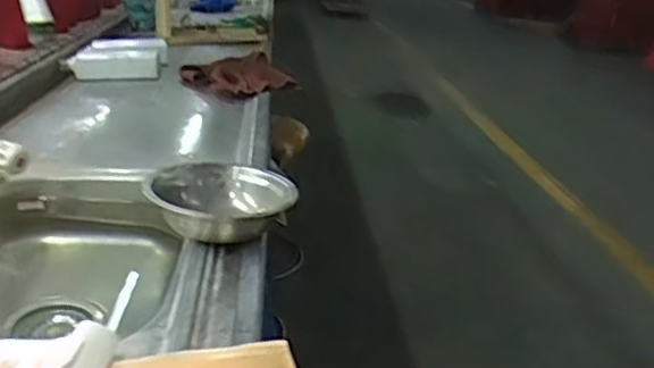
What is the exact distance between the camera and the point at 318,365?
1972 millimetres

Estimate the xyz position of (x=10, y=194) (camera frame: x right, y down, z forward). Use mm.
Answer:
(-420, 14, 915)

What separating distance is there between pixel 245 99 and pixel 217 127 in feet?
0.313

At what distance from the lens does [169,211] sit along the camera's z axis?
28.32 inches

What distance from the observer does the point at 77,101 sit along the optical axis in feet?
4.574

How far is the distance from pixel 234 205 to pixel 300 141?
1436 mm

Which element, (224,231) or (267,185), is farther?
(267,185)

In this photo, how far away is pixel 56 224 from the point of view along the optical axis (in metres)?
0.923

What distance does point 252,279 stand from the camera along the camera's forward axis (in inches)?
26.41

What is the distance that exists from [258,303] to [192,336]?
0.073 meters

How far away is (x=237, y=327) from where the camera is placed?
580mm

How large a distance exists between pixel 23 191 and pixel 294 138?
1.342m

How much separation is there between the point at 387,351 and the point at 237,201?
120.1cm

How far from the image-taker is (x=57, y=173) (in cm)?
94.2

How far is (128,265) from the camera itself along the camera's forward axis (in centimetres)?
86.9

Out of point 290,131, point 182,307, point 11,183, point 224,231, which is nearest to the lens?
point 182,307

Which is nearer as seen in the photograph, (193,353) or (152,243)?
(193,353)

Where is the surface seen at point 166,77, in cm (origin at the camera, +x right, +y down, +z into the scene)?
(-36.8, -24.3, 157.5)

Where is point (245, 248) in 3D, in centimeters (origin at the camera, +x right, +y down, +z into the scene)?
(-8.7, 6.8, 73.4)

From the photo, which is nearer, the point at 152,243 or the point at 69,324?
the point at 69,324

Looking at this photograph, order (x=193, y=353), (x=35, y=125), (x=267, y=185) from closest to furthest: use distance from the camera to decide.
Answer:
(x=193, y=353) < (x=267, y=185) < (x=35, y=125)

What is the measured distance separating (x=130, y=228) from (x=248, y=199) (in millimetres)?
216

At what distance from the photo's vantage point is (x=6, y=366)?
1.558ft
